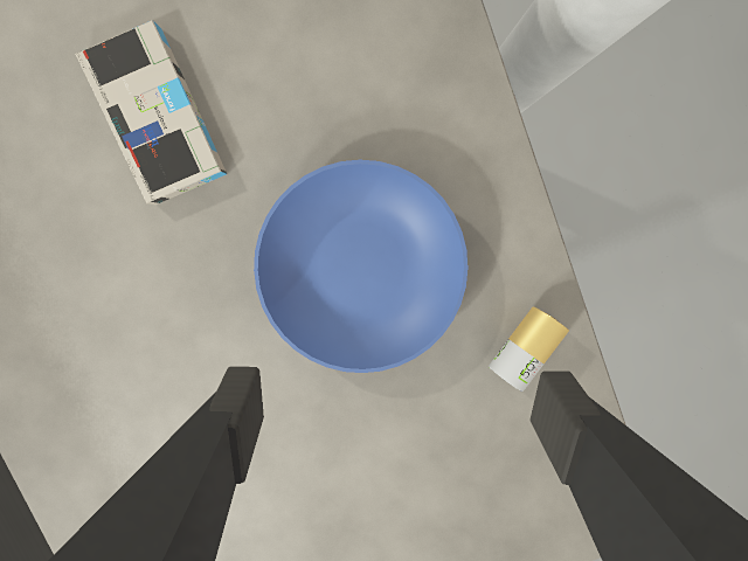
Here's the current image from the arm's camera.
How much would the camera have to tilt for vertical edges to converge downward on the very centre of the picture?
7°.
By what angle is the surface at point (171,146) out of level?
0°.
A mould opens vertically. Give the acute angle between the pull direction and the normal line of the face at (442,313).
51°.
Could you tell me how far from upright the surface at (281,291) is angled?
48°.
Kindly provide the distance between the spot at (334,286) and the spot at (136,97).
20.5 centimeters.
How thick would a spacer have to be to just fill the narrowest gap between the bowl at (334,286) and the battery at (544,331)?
5.3 centimeters.
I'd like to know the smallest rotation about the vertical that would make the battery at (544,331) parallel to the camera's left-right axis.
55°.
